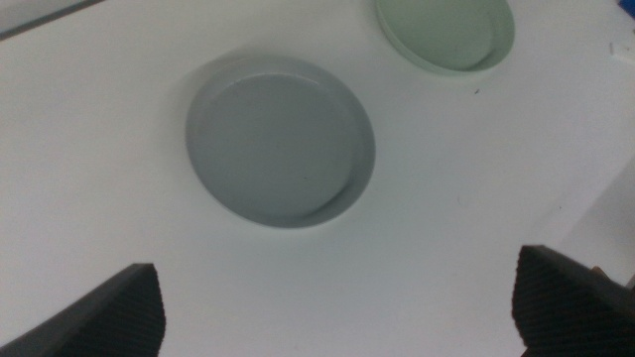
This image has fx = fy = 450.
Relative to the camera, the grey bowl near <280, 141> sits at a depth of 17.7 inches.
The estimated depth of pixel <551, 23> from the camera is 23.9 inches.
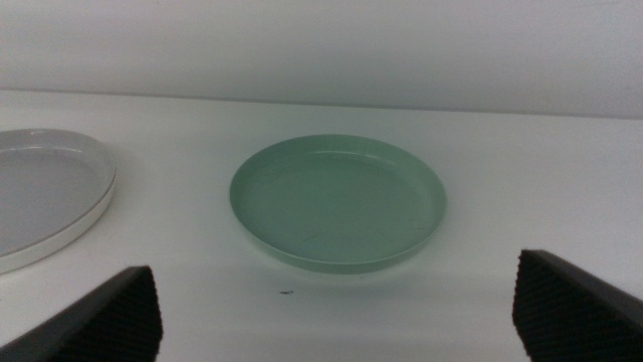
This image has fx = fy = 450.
Relative to the camera, the green bowl near <337, 201> sits at a depth of 16.4 inches.
The estimated depth of pixel <190, 327> from the camera is 11.8 inches.
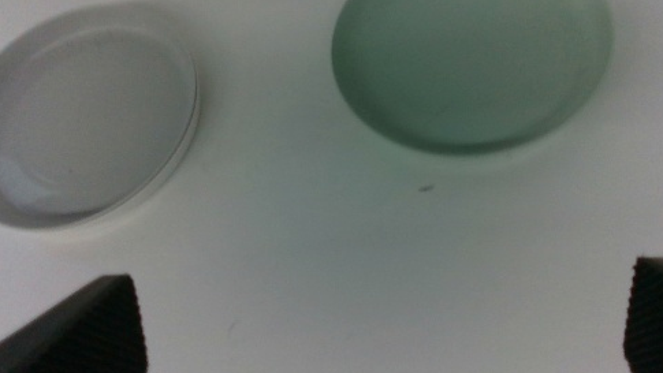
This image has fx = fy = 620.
Relative to the camera, the grey bowl near <77, 126> sits at a depth of 18.4 inches.
The estimated depth of the green bowl near <473, 43> from the camera is 16.8 inches.
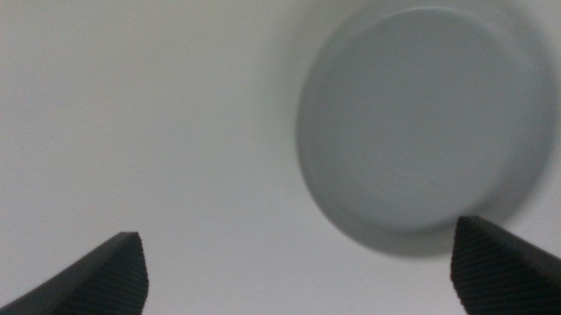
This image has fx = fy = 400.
Relative to the camera, the grey bowl near <421, 122> sits at a depth of 11.6 inches.
The estimated depth of pixel <543, 246> from the camera is 12.3 inches.
